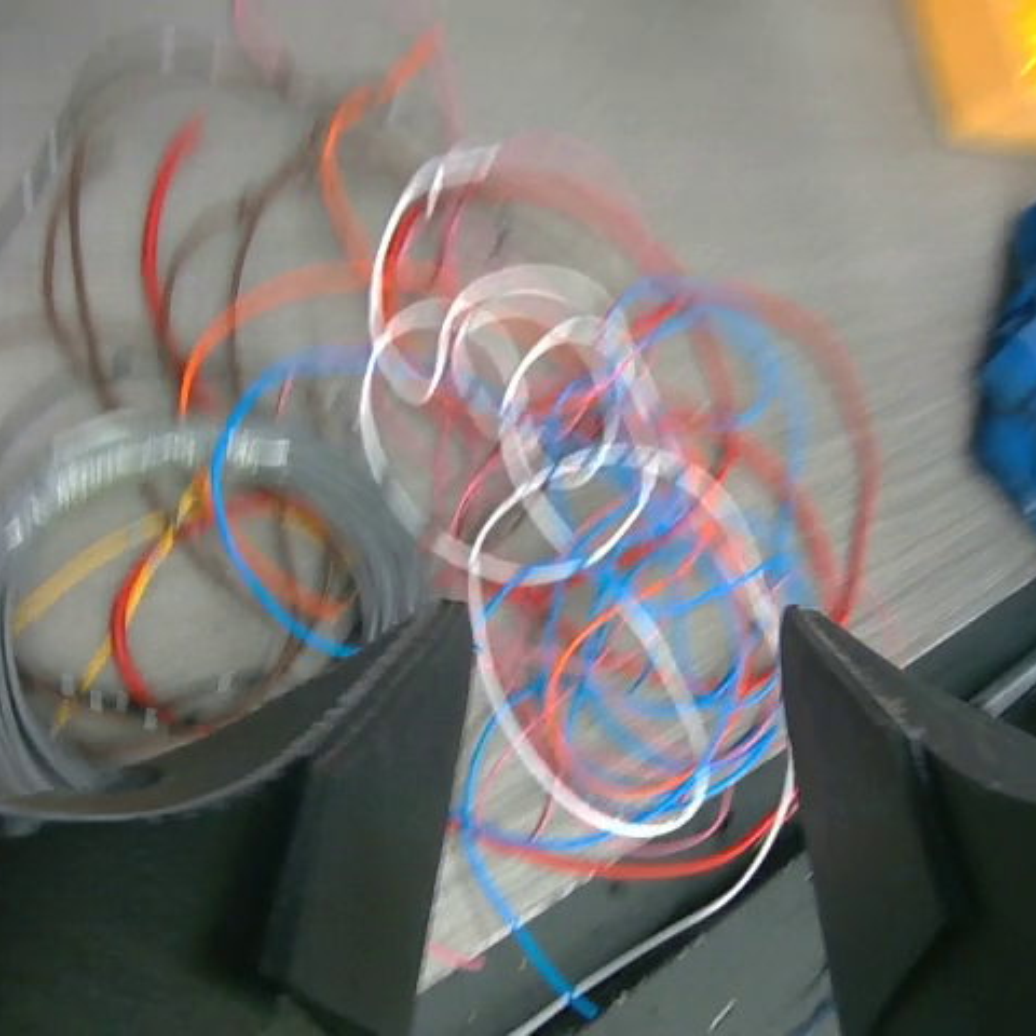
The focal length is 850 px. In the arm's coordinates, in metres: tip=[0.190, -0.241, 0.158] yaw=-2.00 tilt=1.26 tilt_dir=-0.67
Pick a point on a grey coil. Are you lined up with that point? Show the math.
Grey coil: at (37, 629)
Spot straight below the gripper: (354, 692)
Gap right in the image ≈ -0.082 m
Gap up in the image ≈ 0.010 m
Image right, in the arm's axes = (cos(yaw), sin(yaw)) = (cos(-2.00), sin(-2.00)) = (-0.416, -0.909)
Image up, in the arm's axes = (-sin(yaw), cos(yaw)) = (0.909, -0.416)
Move = gap right × image right + gap up × image up = -0.082 × (-0.416, -0.909) + 0.010 × (0.909, -0.416) = (0.043, 0.070) m
Goal = tip + move = (0.190, -0.241) + (0.043, 0.070) = (0.233, -0.171) m
Length of the move = √(0.043² + 0.070²) = 0.082 m
Lined up (within 0.02 m)? 0.082 ≥ 0.02, so no
